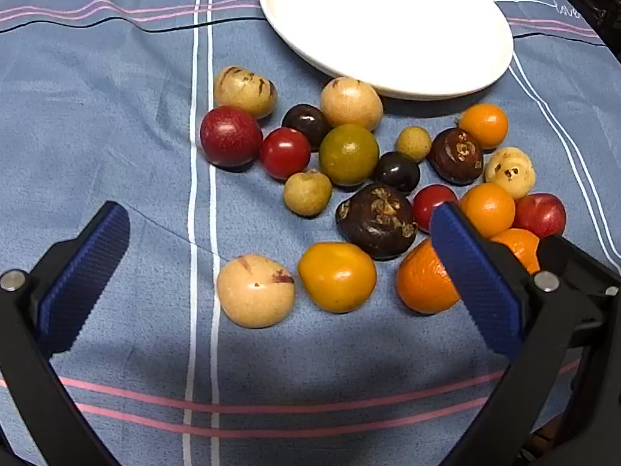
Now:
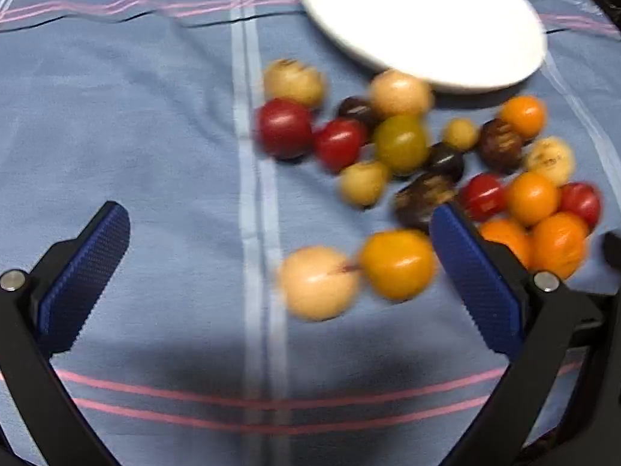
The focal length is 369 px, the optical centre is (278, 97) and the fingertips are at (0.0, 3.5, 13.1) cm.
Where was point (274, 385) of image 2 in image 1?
[214, 388]
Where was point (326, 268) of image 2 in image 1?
[263, 277]
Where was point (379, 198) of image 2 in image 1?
[324, 208]
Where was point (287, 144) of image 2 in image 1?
[232, 152]
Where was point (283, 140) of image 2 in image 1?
[228, 148]
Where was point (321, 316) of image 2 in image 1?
[257, 324]
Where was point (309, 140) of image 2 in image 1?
[254, 148]
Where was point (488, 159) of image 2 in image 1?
[441, 169]
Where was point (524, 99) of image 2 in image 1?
[487, 106]
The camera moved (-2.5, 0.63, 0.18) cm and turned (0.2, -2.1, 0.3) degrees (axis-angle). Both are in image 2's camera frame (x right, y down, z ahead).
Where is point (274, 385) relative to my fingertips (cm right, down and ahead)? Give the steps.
In image 1: (214, 388)
Lens distortion: too large to triangulate
Estimated depth ~ 13.8 cm
Right of the camera ~ -0.2 cm
Down from the camera ~ 13.9 cm
From the fingertips = (right, down, depth) - fingertips = (-0.2, 13.9, 13.8) - (0.0, 3.5, 13.1) = (-0.2, 10.4, 0.7) cm
Between the fingers? no
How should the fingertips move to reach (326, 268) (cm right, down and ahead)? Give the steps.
In image 1: (263, 277)
Lens distortion: too large to triangulate
Estimated depth ~ 16.5 cm
Right of the camera ~ 2.3 cm
Down from the camera ~ 8.3 cm
From the fingertips = (right, down, depth) - fingertips = (2.3, 8.3, 16.5) - (0.0, 3.5, 13.1) = (2.3, 4.8, 3.4) cm
Between the fingers? no
